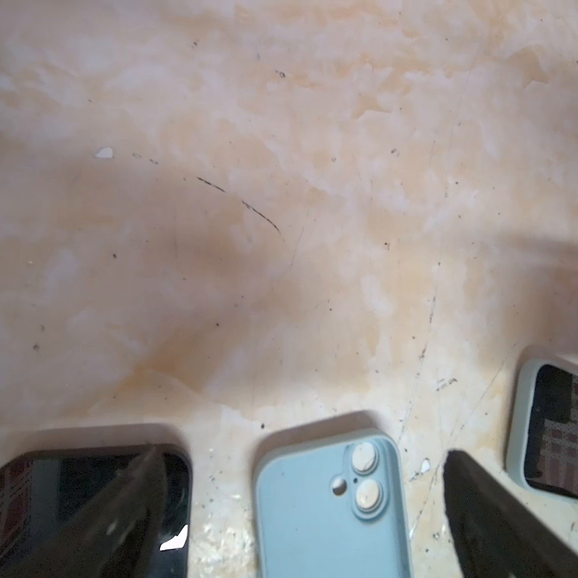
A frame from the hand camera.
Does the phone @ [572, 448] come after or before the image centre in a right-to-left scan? before
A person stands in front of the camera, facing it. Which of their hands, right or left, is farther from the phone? right
